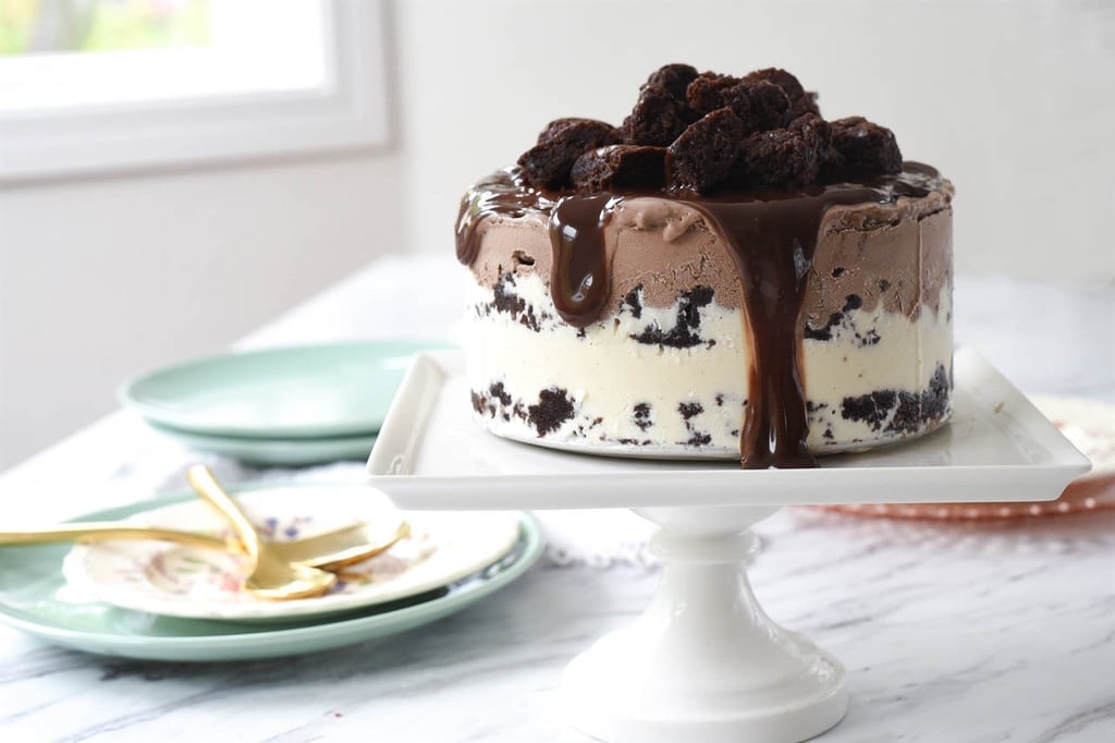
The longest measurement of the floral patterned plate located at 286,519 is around 200 mm.
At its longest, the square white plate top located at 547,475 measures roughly 264 mm.
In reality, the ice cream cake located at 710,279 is 180 mm wide.
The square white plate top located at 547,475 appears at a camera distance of 722 mm.
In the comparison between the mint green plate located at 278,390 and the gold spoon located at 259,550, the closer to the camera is the gold spoon.
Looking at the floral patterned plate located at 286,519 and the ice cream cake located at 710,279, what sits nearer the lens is the ice cream cake.
